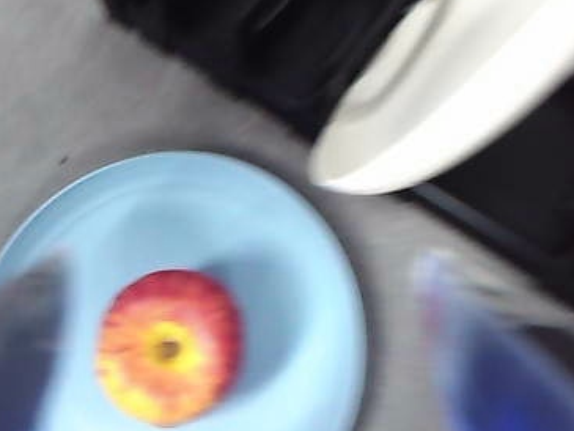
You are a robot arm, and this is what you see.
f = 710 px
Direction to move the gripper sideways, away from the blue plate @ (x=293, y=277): left.
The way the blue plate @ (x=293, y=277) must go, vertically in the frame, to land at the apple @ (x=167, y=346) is down.
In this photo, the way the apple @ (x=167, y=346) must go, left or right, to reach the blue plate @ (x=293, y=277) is right.
